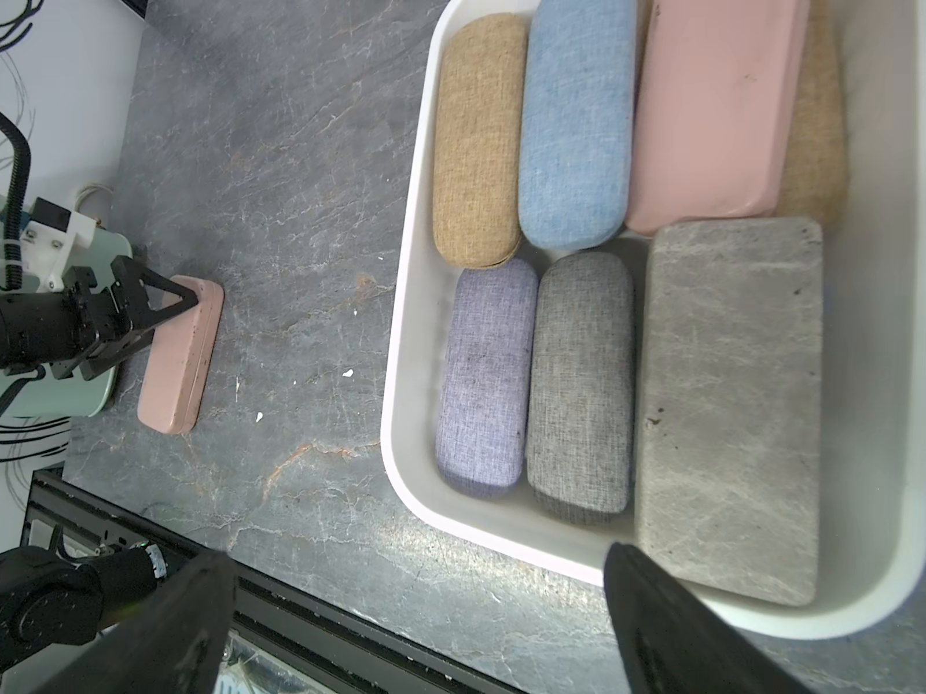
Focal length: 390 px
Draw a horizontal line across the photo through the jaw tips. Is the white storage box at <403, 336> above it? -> Yes.
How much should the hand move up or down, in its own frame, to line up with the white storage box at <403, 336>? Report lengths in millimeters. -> Shift 25mm down.
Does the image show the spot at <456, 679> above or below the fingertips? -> In the image, the spot at <456, 679> is below the fingertips.
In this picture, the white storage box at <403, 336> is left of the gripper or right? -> Left, I think.
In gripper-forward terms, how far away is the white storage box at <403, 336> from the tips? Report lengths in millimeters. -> Roughly 176mm.
